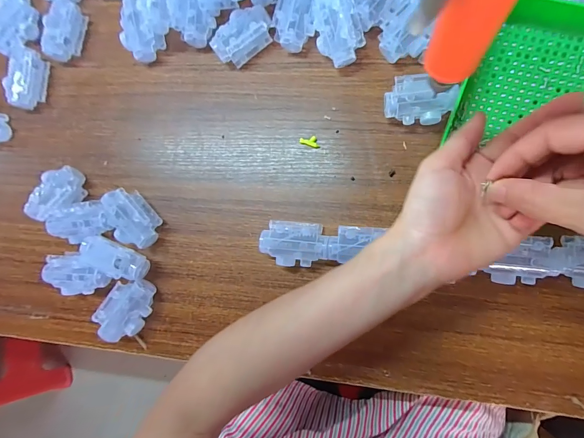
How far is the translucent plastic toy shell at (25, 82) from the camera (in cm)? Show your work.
Edges: (25, 47), (25, 110)
Actual size ≈ 7.9 cm
Size in the image = 110 - 47 = 63 px
Focal length ≈ 330 px
Depth = focal length * actual size / size in the image = 330 * 7.9 / 63 = 41.4 cm
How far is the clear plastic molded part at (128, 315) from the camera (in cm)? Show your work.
Edges: (147, 281), (103, 341)
Actual size ≈ 8.2 cm
Size in the image = sqrt((147 - 103)^2 + (341 - 281)^2) = 74 px
Depth = focal length * actual size / size in the image = 330 * 8.2 / 74 = 36.6 cm
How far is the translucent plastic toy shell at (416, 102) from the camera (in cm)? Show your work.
Edges: (383, 99), (456, 99)
Actual size ≈ 7.3 cm
Size in the image = 456 - 383 = 73 px
Depth = focal length * actual size / size in the image = 330 * 7.3 / 73 = 33.0 cm
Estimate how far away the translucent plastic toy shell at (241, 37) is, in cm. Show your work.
Edges: (216, 55), (267, 14)
Actual size ≈ 7.4 cm
Size in the image = sqrt((267 - 216)^2 + (55 - 14)^2) = 65 px
Depth = focal length * actual size / size in the image = 330 * 7.4 / 65 = 37.6 cm
